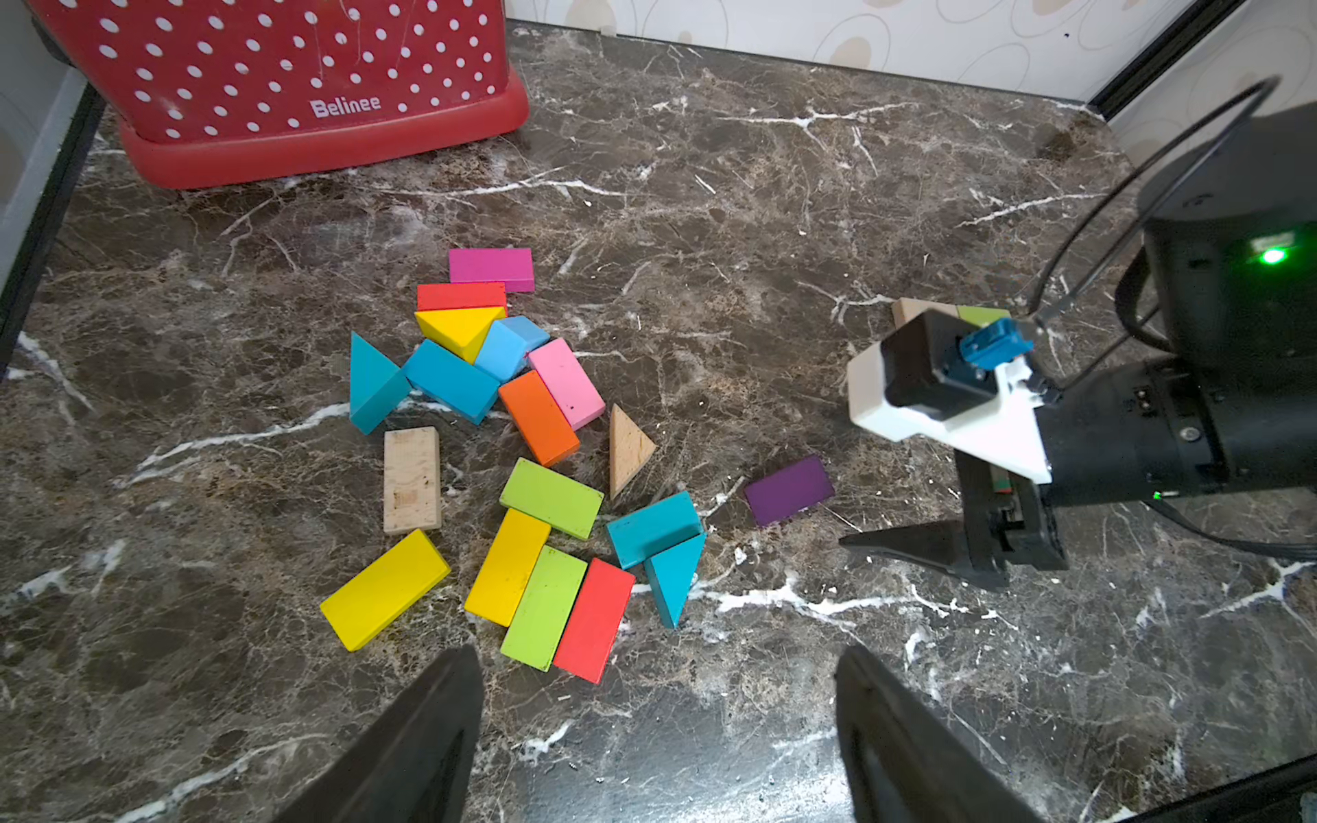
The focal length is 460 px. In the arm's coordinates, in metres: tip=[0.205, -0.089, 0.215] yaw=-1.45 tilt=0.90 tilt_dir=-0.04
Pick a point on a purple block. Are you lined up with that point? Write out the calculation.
Purple block: at (789, 489)
Spot straight below the gripper: (587, 641)
Offset right in the image ≈ 0.144 m
Offset up in the image ≈ 0.094 m
Image right, in the arm's axes = (cos(yaw), sin(yaw)) = (cos(-1.45), sin(-1.45)) = (0.121, -0.993)
Image up, in the arm's axes = (-sin(yaw), cos(yaw)) = (0.993, 0.121)
Move = offset right * image right + offset up * image up = 0.144 * (0.121, -0.993) + 0.094 * (0.993, 0.121) = (0.111, -0.132) m
Target = tip + move = (0.205, -0.089) + (0.111, -0.132) = (0.316, -0.221) m
Distance to move = sqrt(0.111^2 + (-0.132)^2) = 0.172 m
Lined up (within 0.02 m)? 0.172 >= 0.02, so no
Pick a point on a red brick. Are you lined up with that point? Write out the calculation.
Red brick: at (594, 618)
Spot straight below the gripper: (587, 641)
Offset right in the image ≈ 0.003 m
Offset up in the image ≈ 0.012 m
Image right, in the arm's axes = (cos(yaw), sin(yaw)) = (cos(-1.45), sin(-1.45)) = (0.121, -0.993)
Image up, in the arm's axes = (-sin(yaw), cos(yaw)) = (0.993, 0.121)
Move = offset right * image right + offset up * image up = 0.003 * (0.121, -0.993) + 0.012 * (0.993, 0.121) = (0.012, -0.002) m
Target = tip + move = (0.205, -0.089) + (0.012, -0.002) = (0.217, -0.091) m
Distance to move = sqrt(0.012^2 + (-0.002)^2) = 0.012 m
Lined up (within 0.02 m)? 0.012 < 0.02, so yes
